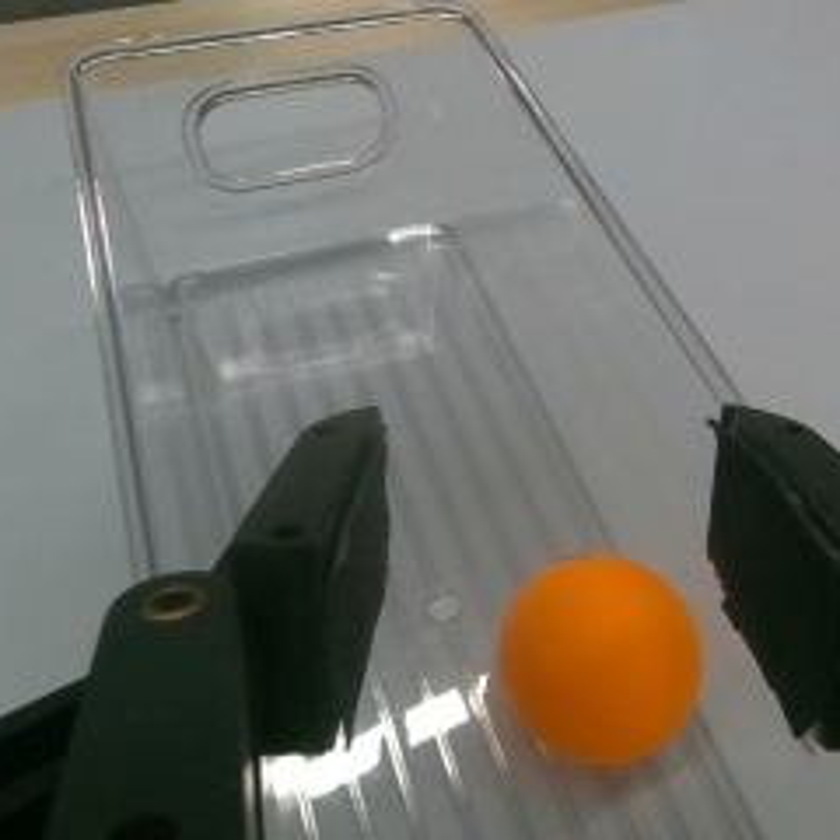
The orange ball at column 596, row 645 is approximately 1.6 inches in width.
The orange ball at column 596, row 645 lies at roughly 5.6 inches from the camera.
